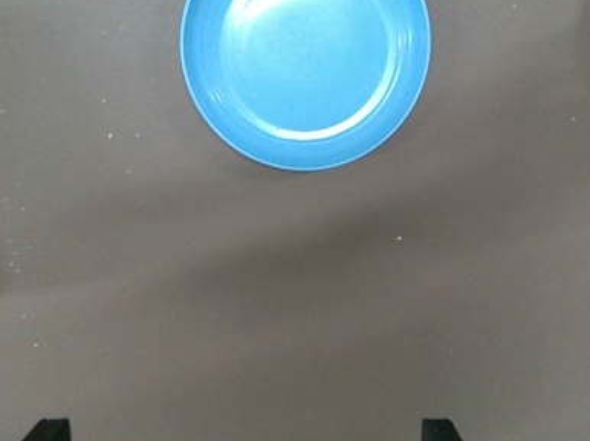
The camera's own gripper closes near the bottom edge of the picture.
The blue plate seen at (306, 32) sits 0.38 m from the gripper's fingertips.
